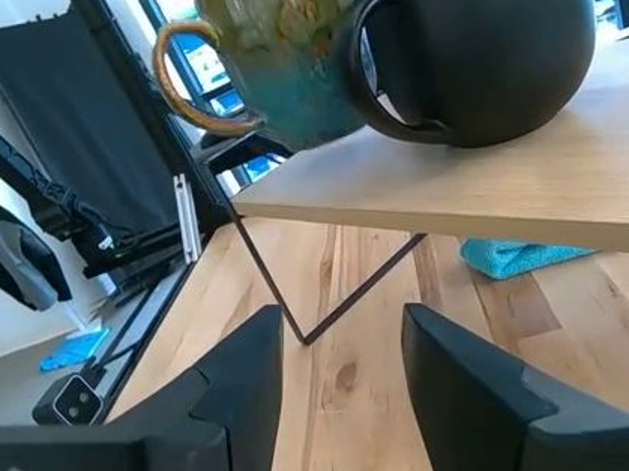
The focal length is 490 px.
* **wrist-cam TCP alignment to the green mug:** left 28 millimetres and up 80 millimetres
